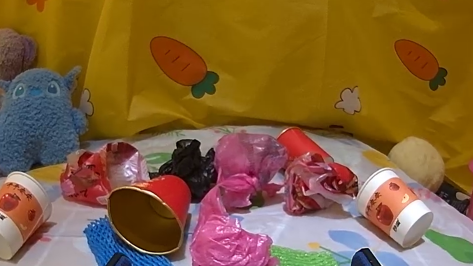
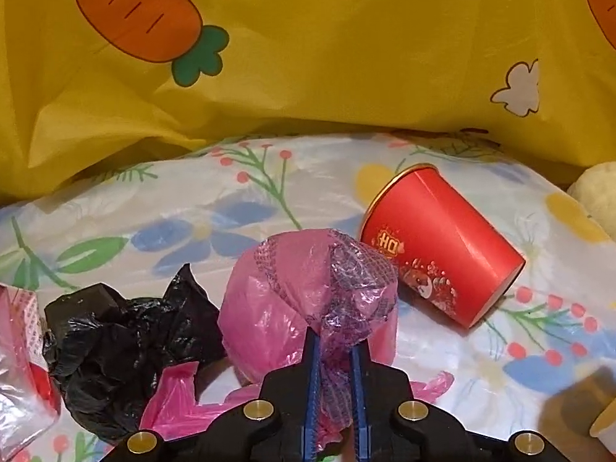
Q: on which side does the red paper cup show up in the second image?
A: Right
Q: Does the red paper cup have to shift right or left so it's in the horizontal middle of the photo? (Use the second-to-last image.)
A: Right
